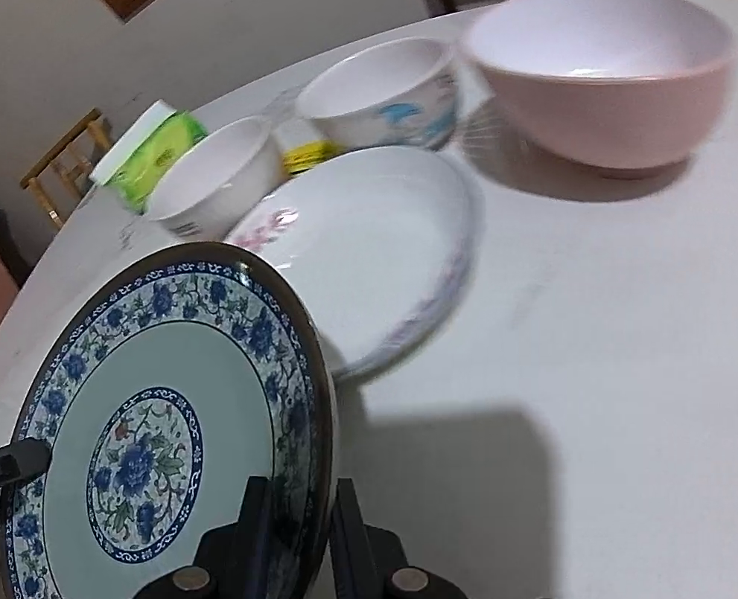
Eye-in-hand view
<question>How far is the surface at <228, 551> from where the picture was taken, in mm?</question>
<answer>77 millimeters.</answer>
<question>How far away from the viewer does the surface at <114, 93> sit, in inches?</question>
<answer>50.0 inches.</answer>
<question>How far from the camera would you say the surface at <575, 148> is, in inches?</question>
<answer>7.7 inches.</answer>
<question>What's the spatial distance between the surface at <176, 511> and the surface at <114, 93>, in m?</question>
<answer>1.586 meters.</answer>
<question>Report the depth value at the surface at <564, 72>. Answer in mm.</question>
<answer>254 millimeters.</answer>
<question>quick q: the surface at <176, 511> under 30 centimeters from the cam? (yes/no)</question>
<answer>Yes.</answer>
